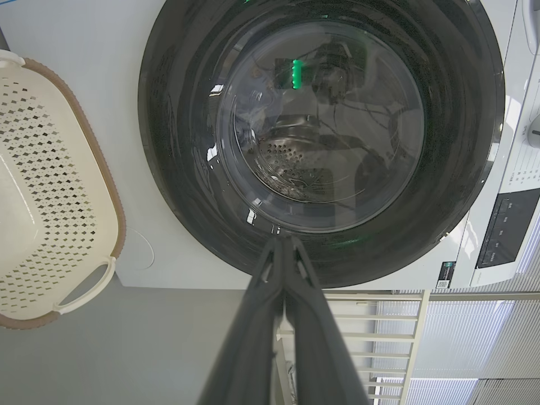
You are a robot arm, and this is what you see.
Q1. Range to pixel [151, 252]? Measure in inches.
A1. Maybe 20.6 in.

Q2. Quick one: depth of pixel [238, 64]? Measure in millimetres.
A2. Close to 351 mm.

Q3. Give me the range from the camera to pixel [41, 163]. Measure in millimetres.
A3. It's roughly 413 mm from the lens.

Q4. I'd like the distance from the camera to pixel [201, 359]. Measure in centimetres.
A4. It's about 95.5 cm away.

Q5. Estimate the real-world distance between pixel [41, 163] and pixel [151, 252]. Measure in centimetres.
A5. It's about 21.9 cm.

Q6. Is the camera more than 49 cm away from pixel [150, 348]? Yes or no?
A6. Yes.

